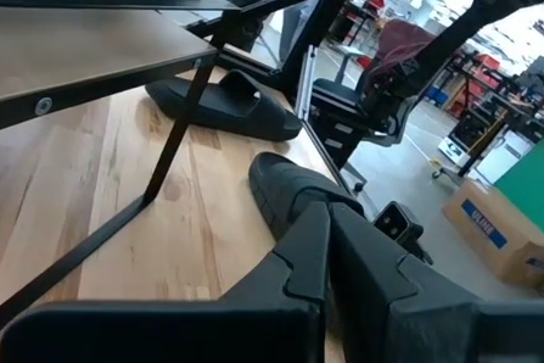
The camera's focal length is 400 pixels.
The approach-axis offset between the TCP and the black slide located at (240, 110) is 42.3 centimeters.
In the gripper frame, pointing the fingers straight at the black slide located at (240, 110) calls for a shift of 9.0 centimeters to the left and 7.0 centimeters down.
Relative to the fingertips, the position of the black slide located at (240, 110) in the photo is higher.
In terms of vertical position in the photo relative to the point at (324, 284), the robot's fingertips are further up.
